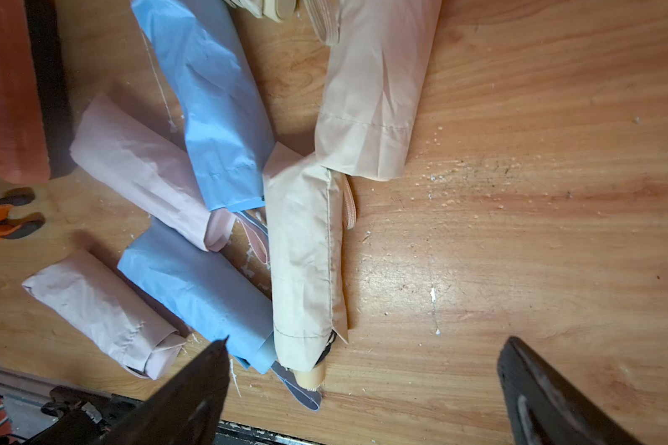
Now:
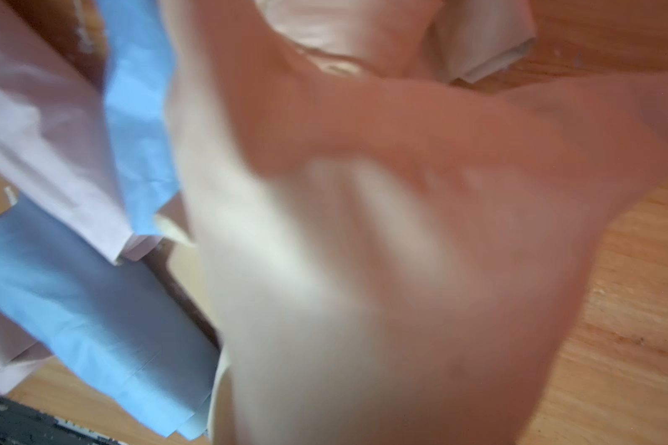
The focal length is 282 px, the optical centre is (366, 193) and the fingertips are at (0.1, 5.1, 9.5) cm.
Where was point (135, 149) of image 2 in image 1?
[202, 159]
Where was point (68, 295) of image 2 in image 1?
[182, 271]
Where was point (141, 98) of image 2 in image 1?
[201, 131]
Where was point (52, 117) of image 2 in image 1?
[162, 165]
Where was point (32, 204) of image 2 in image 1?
[158, 221]
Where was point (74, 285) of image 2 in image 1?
[184, 264]
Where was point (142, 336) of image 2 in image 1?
[226, 293]
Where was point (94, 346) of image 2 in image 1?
[199, 301]
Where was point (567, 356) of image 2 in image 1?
[520, 228]
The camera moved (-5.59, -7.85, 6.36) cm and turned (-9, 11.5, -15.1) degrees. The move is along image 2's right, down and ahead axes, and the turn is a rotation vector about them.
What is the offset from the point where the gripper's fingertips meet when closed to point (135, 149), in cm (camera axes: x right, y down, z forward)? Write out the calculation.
Same point in image 1: (202, 159)
Lens distortion: small
Corrected for the turn = (202, 159) rotated by (9, -11.5, 15.1) degrees = (130, 44)
Parallax in y = 44 - 149 = -105 px
Pixels from centre = 44 - 193 = -149 px
Depth = (focal length · move down - pixels from centre · move ahead) / parallax = (282 · (-7.85) - (-149) · 6.36) / (-105) = (-2213.7 - (-947.64)) / (-105) = -1266.06 / (-105) = 12.1 cm
Right of the camera ≈ -10.0 cm
Down from the camera ≈ -1.7 cm
From the fingertips = (right, down, depth) - fingertips = (-10.0, -1.7, 12.1) - (0.1, 5.1, 9.5) = (-10.1, -6.8, 2.6) cm
If I closed now, would that point be between the fingertips? no
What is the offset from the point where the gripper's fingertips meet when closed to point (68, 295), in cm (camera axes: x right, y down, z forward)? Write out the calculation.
Same point in image 1: (182, 271)
Lens distortion: small
Corrected for the turn = (182, 271) rotated by (9, -11.5, 15.1) degrees = (82, 169)
Parallax in y = 169 - 295 = -126 px
Pixels from centre = 169 - 193 = -24 px
Depth = (focal length · move down - pixels from centre · move ahead) / parallax = (282 · (-7.85) - (-24) · 6.36) / (-126) = (-2213.7 - (-152.64)) / (-126) = -2061.06 / (-126) = 16.4 cm
Right of the camera ≈ -17.4 cm
Down from the camera ≈ 5.5 cm
From the fingertips = (right, down, depth) - fingertips = (-17.4, 5.5, 16.4) - (0.1, 5.1, 9.5) = (-17.5, 0.4, 6.9) cm
If I closed now, would that point be between the fingertips? no
